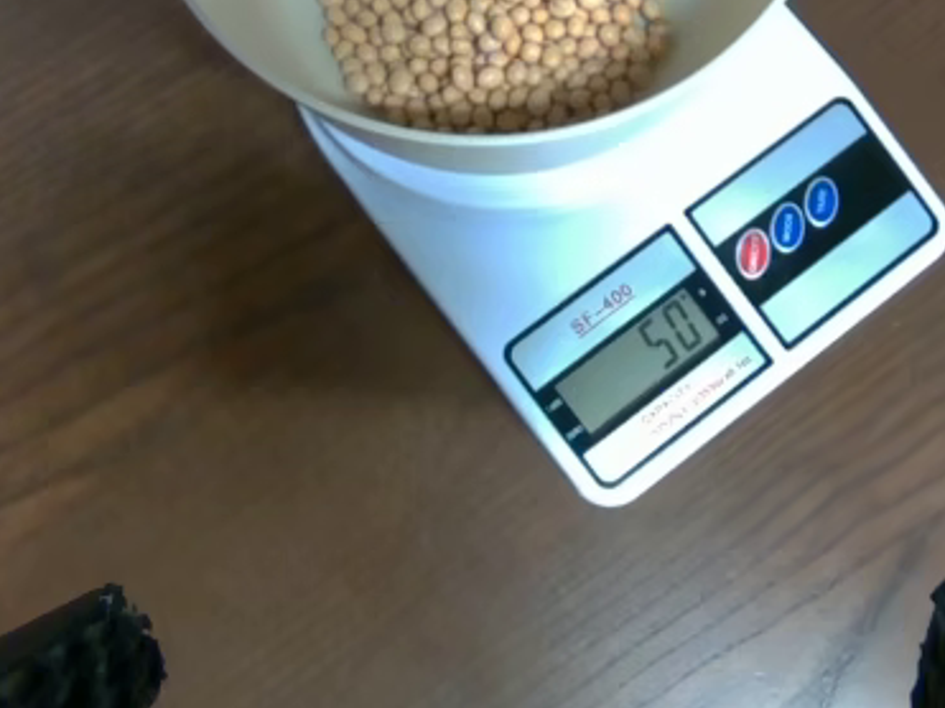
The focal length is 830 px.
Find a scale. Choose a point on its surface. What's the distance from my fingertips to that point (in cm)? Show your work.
Where the fingertips would meet: pixel (535, 650), depth ≈ 9.5 cm
Scale: pixel (676, 263), depth ≈ 26.1 cm
Ahead = object depth - fingertip depth = 26.1 - 9.5 = 16.6 cm
Right of the fingertips ≈ 4.3 cm
Down from the fingertips ≈ -6.3 cm
Straight-line distance = √(ahead² + right² + down²) = √(16.6² + 4.3² + (-6.3)²) = 18.3 cm
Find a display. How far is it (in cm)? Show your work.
Pixel: (671, 334)
Opposite edges: (574, 410), (703, 310)
Size in pixels = √((703 - 574)² + (410 - 310)²) = 163 px
Actual size ≈ 5.1 cm
Depth = focal length · actual size / size in pixels = 830 · 5.1 / 163 = 26.0 cm
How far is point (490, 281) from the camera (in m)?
0.257
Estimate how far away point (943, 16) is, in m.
0.297
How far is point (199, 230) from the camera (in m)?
0.280
